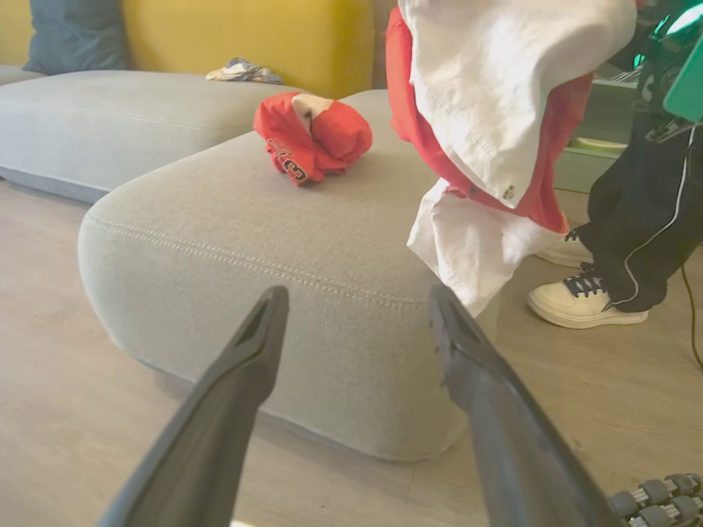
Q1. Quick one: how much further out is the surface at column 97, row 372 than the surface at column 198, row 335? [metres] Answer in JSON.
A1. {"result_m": 0.228}

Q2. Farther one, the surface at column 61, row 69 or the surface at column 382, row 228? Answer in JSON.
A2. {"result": "surface at column 61, row 69"}

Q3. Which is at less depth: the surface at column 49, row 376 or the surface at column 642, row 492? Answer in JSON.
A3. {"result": "surface at column 642, row 492"}

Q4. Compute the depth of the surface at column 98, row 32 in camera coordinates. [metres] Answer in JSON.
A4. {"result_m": 1.337}

